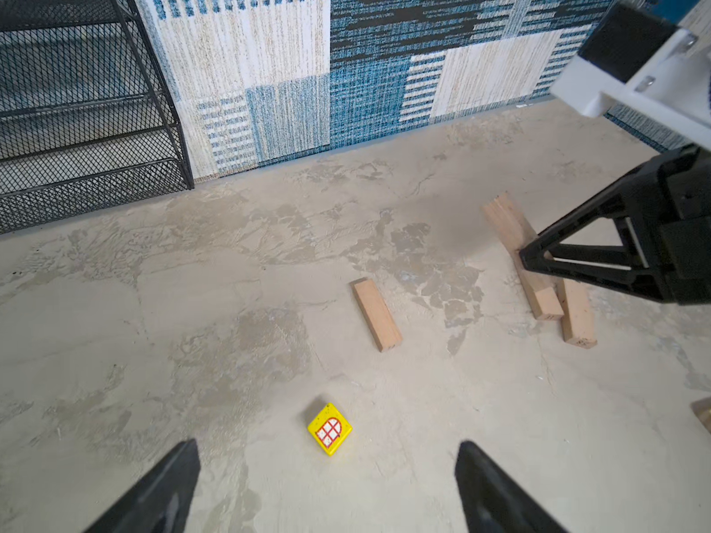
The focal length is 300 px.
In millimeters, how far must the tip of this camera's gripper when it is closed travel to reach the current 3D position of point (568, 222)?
196

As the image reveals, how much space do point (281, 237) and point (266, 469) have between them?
0.797 feet

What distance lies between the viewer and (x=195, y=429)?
0.27 metres

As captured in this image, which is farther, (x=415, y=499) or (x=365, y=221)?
(x=365, y=221)

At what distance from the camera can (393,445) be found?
282mm

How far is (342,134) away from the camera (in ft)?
1.72

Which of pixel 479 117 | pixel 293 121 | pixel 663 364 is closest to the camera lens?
pixel 663 364

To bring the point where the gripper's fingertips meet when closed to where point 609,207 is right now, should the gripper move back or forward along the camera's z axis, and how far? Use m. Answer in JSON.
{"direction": "forward", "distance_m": 0.089}

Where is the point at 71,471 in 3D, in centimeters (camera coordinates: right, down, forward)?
(-24.5, 16.6, 24.0)

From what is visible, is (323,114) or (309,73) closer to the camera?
(309,73)

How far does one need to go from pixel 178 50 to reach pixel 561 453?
56.5cm

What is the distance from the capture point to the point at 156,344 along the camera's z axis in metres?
0.30

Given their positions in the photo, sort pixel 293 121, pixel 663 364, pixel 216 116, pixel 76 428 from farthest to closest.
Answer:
pixel 293 121, pixel 216 116, pixel 663 364, pixel 76 428

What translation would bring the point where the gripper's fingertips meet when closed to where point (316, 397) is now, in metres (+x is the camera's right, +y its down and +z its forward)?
(-0.030, 0.072, 0.200)

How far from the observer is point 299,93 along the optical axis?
43.8 cm

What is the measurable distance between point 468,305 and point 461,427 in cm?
12.7

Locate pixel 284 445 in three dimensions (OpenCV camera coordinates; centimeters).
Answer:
(-6.6, 15.1, 27.1)

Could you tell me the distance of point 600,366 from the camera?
0.34 metres

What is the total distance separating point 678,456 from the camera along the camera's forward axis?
0.31 m

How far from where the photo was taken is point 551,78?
2.171 ft

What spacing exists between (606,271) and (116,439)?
1.314 ft

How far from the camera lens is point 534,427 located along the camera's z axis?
30.5cm

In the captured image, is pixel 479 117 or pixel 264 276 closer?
pixel 264 276

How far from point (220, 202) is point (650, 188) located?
0.43m

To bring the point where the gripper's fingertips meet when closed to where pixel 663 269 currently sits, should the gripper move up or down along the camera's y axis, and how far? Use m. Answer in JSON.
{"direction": "up", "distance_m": 0.047}

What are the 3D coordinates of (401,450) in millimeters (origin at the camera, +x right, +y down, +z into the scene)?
(39, 155, 280)

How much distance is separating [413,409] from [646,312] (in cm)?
30.7
